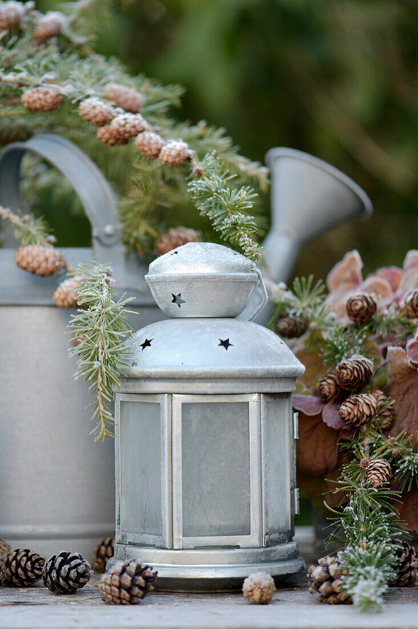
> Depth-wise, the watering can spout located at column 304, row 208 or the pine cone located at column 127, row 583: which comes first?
pine cone
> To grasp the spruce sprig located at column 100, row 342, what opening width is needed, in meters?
0.039
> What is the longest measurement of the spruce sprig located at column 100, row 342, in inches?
4.2
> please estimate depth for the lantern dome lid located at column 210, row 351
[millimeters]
687
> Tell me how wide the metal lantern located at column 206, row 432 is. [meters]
0.110
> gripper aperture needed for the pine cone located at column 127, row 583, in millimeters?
26
